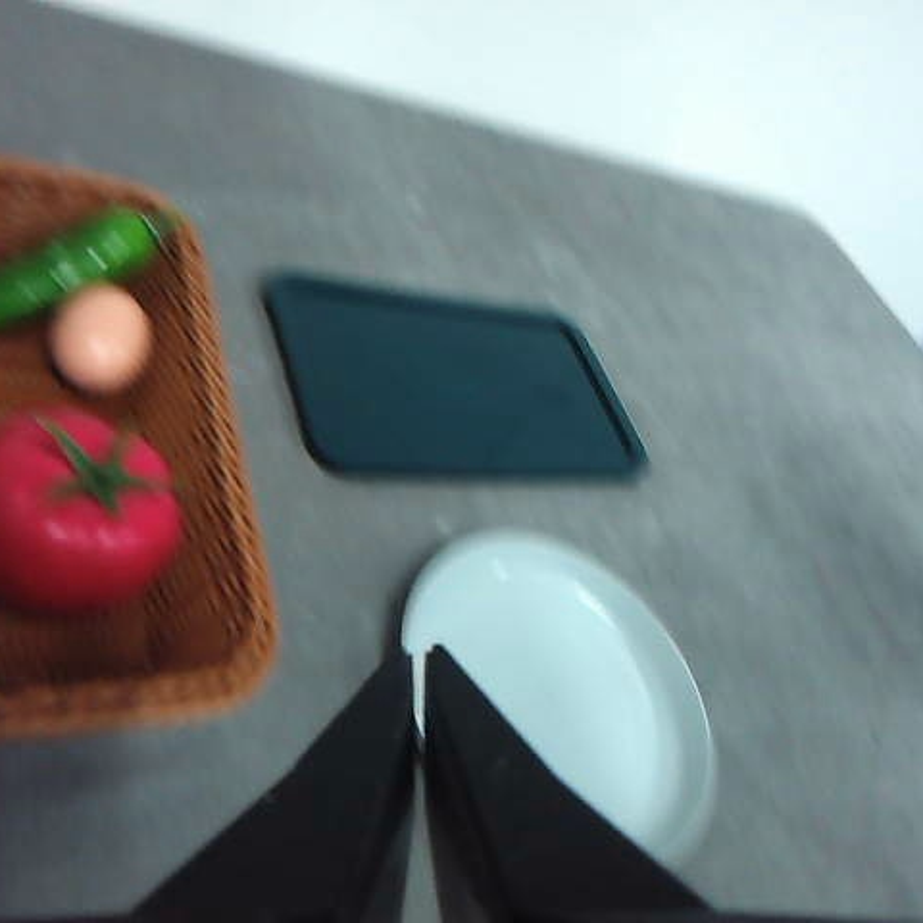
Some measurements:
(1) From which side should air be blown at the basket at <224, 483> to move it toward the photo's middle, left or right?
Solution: left
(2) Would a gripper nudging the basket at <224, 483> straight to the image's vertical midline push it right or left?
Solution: right
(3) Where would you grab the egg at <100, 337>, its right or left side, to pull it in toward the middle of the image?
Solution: right
